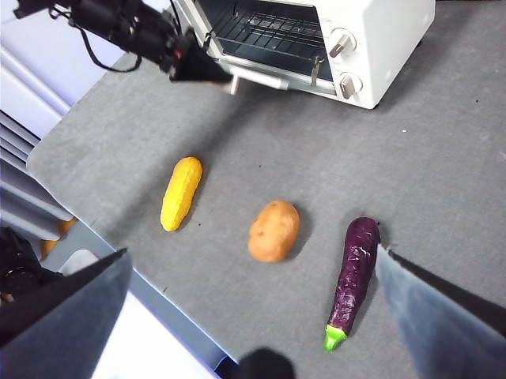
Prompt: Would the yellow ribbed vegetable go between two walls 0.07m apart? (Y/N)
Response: Y

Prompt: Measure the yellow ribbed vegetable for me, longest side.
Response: approx. 0.131m

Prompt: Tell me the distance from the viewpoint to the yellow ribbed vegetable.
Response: approx. 0.596m

